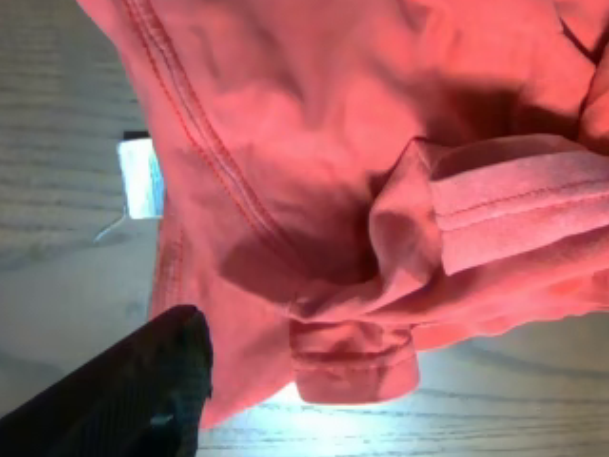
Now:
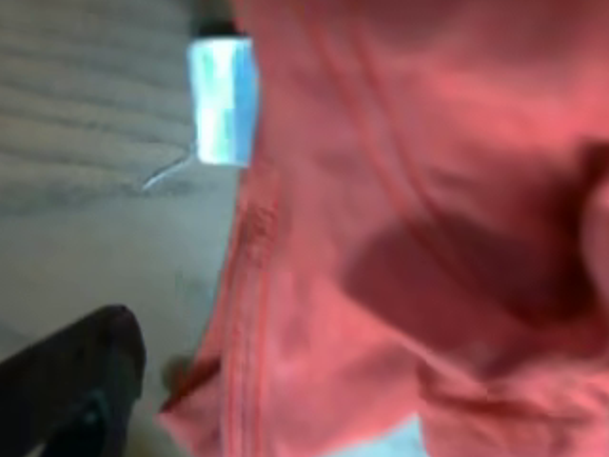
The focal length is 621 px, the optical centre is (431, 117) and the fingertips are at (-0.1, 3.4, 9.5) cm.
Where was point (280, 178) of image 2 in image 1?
[181, 219]
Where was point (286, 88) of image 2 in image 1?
[172, 161]
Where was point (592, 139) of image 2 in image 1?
[373, 173]
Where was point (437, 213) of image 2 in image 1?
[277, 227]
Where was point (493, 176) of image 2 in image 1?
[314, 202]
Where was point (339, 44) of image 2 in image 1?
[200, 132]
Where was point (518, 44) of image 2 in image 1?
[316, 123]
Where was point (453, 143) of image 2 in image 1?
[284, 184]
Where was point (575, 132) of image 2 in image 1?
[363, 170]
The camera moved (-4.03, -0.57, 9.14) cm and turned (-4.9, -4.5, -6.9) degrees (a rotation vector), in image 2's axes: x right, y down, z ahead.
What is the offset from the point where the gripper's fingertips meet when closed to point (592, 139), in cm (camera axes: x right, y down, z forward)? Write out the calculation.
Match in image 1: (373, 173)
Lens distortion: small
Without the rotation = (373, 173) rotated by (4.9, 4.5, 6.9) degrees = (419, 115)
Shift in x = 419 - 592 = -173 px
Pixels from centre = 419 - 431 = -12 px
Depth = (focal length * move right - pixels from centre * move ahead) / shift = (621 * (-4.03) - (-12) * 9.14) / (-173) = (-2502.63 - (-109.68)) / (-173) = -2392.95 / (-173) = 13.8 cm
Right of the camera = (x - centre x) * depth / focal length = (592 - 431) * 13.8 / 621 = 3.6 cm
Down from the camera = (y - centre y) * depth / focal length = (139 - 117) * 13.8 / 621 = 0.5 cm
Offset = (right, down, depth) - fingertips = (3.6, 0.5, 13.8) - (-0.1, 3.4, 9.5) = (3.7, -2.9, 4.3) cm
If I closed now, would that point be between the fingertips? no
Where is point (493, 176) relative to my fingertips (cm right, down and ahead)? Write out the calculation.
Match in image 1: (314, 202)
Lens distortion: small
Without the rotation = (314, 202) rotated by (4.9, 4.5, 6.9) degrees = (358, 136)
Shift in x = 358 - 493 = -135 px
Pixels from centre = 358 - 431 = -73 px
Depth = (focal length * move right - pixels from centre * move ahead) / shift = (621 * (-4.03) - (-73) * 9.14) / (-135) = (-2502.63 - (-667.22)) / (-135) = -1835.41 / (-135) = 13.6 cm
Right of the camera = (x - centre x) * depth / focal length = (493 - 431) * 13.6 / 621 = 1.4 cm
Down from the camera = (y - centre y) * depth / focal length = (176 - 117) * 13.6 / 621 = 1.3 cm
Offset = (right, down, depth) - fingertips = (1.4, 1.3, 13.6) - (-0.1, 3.4, 9.5) = (1.5, -2.1, 4.1) cm
If I closed now, would that point be between the fingertips? no
